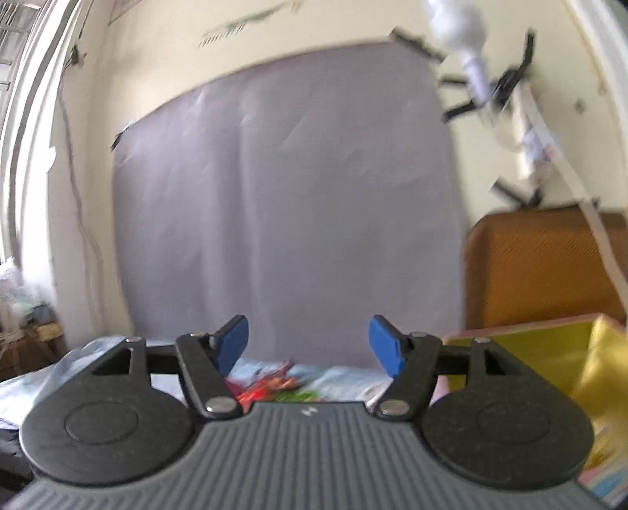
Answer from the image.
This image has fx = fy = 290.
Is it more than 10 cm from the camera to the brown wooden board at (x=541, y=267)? Yes
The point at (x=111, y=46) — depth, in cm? Looking through the camera, the point at (x=111, y=46) is about 65.1 cm away.
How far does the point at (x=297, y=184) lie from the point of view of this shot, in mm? The point at (x=297, y=184) is at a depth of 469 mm.
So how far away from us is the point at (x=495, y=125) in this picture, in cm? Along the camera's viewing axis, the point at (x=495, y=125) is 35.4 cm out.
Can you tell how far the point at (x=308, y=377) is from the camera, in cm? From the lens, the point at (x=308, y=377) is about 42.8 cm away.
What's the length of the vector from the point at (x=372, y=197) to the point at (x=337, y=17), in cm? Between the point at (x=372, y=197) and the point at (x=337, y=17), the distance is 36.6 cm.
